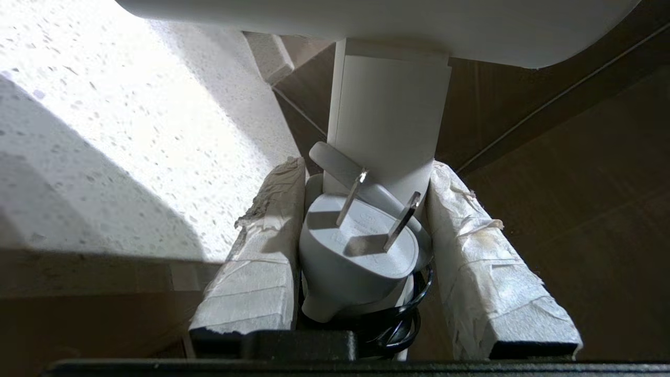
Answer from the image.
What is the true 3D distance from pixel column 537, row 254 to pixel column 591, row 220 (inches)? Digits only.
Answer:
7.1
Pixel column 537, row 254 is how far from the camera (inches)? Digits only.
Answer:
35.9
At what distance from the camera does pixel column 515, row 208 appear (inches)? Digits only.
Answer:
39.3
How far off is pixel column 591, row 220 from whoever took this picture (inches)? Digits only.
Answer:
36.3
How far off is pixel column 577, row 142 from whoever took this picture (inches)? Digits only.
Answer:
36.0
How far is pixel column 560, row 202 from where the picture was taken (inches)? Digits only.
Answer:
37.9
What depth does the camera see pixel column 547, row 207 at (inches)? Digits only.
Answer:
38.3
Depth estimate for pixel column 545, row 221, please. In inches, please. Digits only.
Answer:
37.9
